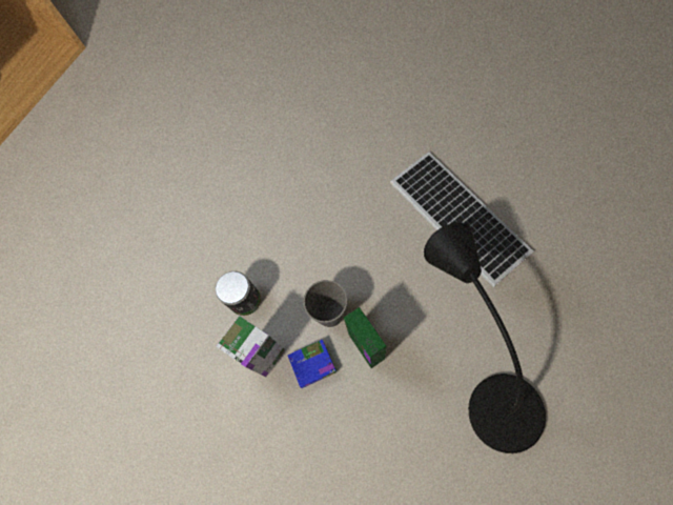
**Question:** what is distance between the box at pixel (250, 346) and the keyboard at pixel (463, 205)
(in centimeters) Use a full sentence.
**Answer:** The direct distance between the box at pixel (250, 346) and the keyboard at pixel (463, 205) works out to 59.6 cm.

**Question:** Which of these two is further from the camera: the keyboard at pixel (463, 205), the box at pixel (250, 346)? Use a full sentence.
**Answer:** Comparing the keyboard at pixel (463, 205) with the box at pixel (250, 346), the object at greater depth is the keyboard.

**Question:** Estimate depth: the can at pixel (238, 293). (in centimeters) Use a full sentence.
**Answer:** The distance between the lens and the can at pixel (238, 293) is 100.2 cm.

